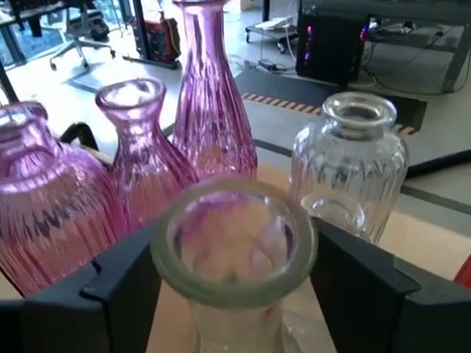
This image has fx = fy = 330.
<question>From the tips of the fingers, how far is it to the tall pink ribbed vase at (212, 134)?</question>
<answer>roughly 120 mm</answer>
<question>What about the smaller pink bottle vase at (151, 170), within 38 mm of the jaw tips?</question>
<answer>no</answer>
